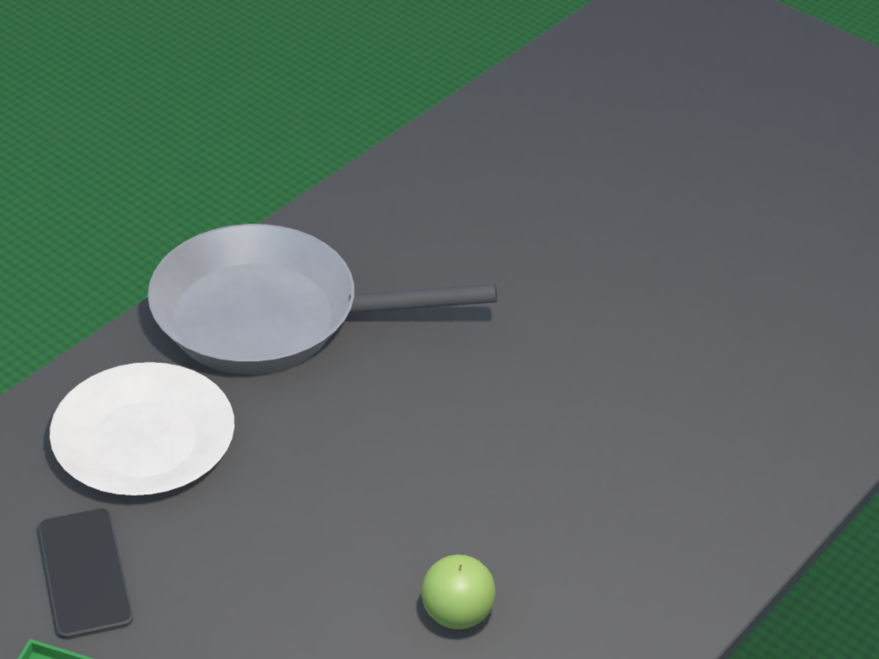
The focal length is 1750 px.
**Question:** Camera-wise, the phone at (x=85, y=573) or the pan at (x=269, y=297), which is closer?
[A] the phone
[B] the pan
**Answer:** [A] the phone

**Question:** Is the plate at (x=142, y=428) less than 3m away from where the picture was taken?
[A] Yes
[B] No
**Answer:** [A] Yes

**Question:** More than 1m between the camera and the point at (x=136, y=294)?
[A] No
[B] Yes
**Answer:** [B] Yes

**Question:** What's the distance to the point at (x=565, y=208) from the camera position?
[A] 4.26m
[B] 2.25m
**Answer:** [B] 2.25m

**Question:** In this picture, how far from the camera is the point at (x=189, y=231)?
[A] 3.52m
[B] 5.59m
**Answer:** [A] 3.52m

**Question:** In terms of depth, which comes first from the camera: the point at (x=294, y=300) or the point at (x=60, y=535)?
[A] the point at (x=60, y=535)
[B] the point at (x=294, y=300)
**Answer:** [A] the point at (x=60, y=535)

